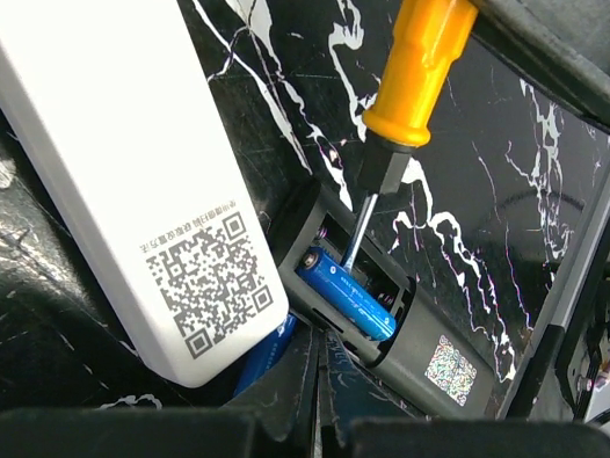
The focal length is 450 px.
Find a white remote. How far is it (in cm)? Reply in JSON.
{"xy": [96, 81], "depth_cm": 8.2}
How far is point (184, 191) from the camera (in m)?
0.096
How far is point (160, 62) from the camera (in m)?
0.090
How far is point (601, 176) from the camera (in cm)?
38.5
